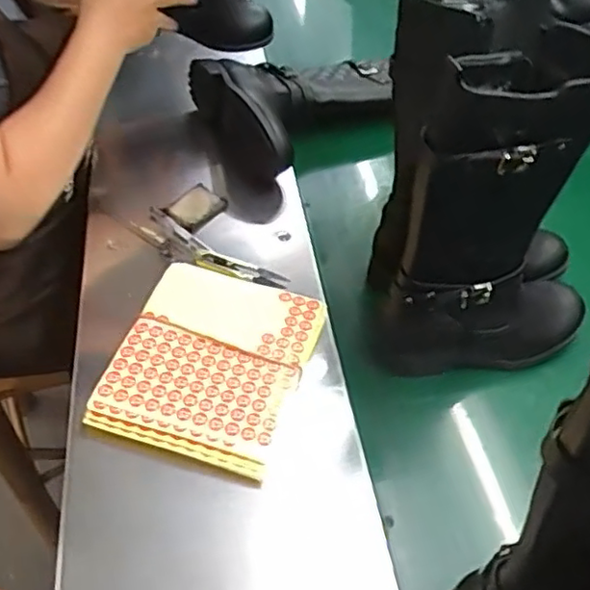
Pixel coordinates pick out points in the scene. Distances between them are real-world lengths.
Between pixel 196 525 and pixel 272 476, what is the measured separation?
0.230 ft

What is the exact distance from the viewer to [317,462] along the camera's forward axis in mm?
737

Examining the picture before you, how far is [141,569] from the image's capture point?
48.9 centimetres

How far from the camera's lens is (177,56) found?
1123 mm

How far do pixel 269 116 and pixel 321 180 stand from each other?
0.628 ft

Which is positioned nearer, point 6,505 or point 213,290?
point 213,290

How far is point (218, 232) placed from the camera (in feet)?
2.693

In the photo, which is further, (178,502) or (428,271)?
(428,271)

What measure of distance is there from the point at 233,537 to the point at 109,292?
0.356 metres

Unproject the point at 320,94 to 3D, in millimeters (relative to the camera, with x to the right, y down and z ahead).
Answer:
(33, -266, 851)

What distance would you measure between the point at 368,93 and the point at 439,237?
41.9 centimetres

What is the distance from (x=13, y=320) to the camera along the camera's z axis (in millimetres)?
747

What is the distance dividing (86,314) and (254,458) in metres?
0.345

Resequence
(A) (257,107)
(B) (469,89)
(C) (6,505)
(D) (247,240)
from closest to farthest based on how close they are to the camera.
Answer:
(B) (469,89) < (A) (257,107) < (D) (247,240) < (C) (6,505)

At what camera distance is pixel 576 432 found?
0.924 feet

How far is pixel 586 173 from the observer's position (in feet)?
3.515

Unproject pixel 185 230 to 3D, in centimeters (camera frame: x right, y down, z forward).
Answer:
(-11.9, -7.0, 69.9)

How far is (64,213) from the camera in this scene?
76.3 cm

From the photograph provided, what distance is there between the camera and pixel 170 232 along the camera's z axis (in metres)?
0.702

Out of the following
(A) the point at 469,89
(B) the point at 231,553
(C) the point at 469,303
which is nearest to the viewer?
(A) the point at 469,89

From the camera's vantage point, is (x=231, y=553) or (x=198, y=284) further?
(x=198, y=284)

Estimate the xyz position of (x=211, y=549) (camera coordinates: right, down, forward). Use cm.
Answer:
(-6.4, 19.4, 49.2)

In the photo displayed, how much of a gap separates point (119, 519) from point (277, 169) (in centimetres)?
43.3
